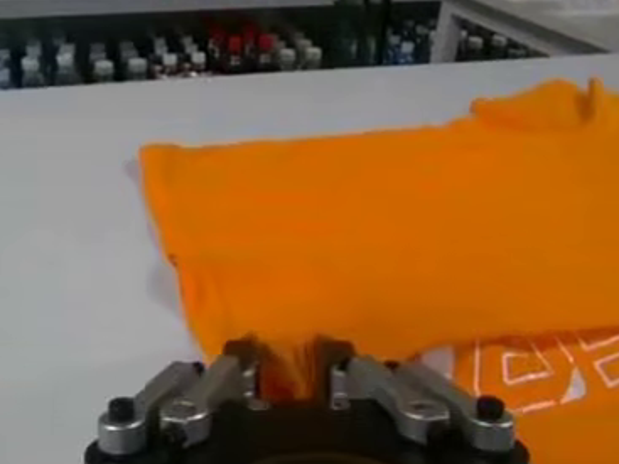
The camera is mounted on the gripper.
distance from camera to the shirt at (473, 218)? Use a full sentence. The distance between the lens and the shirt at (473, 218) is 377 millimeters.
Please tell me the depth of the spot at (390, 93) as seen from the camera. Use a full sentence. In camera coordinates, the spot at (390, 93) has a depth of 552 millimeters.
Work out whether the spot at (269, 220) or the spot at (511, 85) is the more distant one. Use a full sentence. Looking at the spot at (269, 220) and the spot at (511, 85), the one further back is the spot at (511, 85).
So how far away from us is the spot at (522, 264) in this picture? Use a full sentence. The depth of the spot at (522, 264) is 341 millimeters.
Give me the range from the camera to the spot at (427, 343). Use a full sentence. The distance from the camera to the spot at (427, 343) is 276 millimeters.
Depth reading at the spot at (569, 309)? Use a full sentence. The camera is separated from the spot at (569, 309) by 310 millimeters.
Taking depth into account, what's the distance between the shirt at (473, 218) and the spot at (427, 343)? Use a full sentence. A string stretched from the shirt at (473, 218) to the spot at (427, 343) would measure 129 millimeters.
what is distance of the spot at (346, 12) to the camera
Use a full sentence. The spot at (346, 12) lies at roughly 1276 millimeters from the camera.
